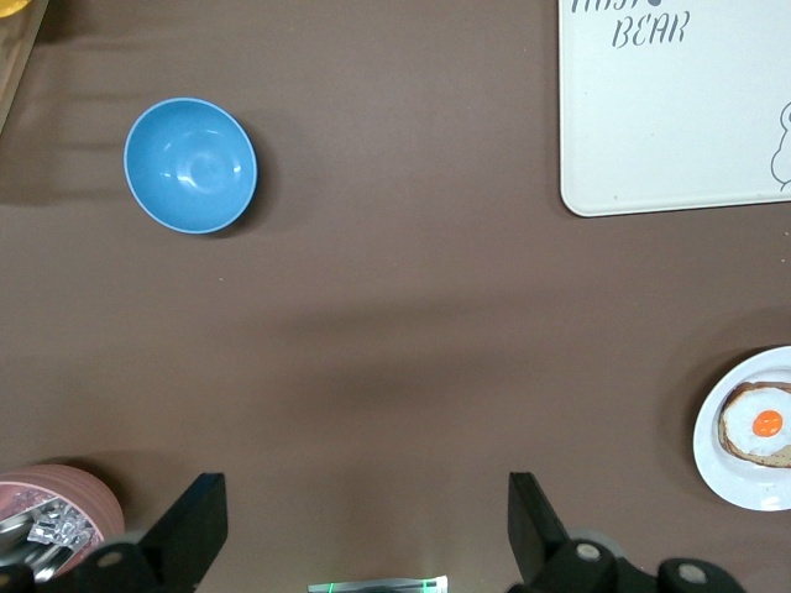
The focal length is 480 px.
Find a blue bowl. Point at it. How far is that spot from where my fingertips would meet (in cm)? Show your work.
Where the fingertips would meet: pixel (369, 483), depth ~ 16.4 cm
Blue bowl: pixel (190, 167), depth ~ 52.2 cm
Ahead = object depth - fingertip depth = 52.2 - 16.4 = 35.8 cm
Right of the fingertips ~ -21.8 cm
Down from the fingertips ~ -21.0 cm
Straight-line distance = sqrt(ahead**2 + right**2 + down**2) = sqrt(35.8**2 + (-21.8)**2 + (-21.0)**2) = 46.9 cm
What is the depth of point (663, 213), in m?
0.56
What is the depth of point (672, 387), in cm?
60.3
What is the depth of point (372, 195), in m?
0.55
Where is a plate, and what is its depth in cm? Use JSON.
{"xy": [754, 487], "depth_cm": 60.7}
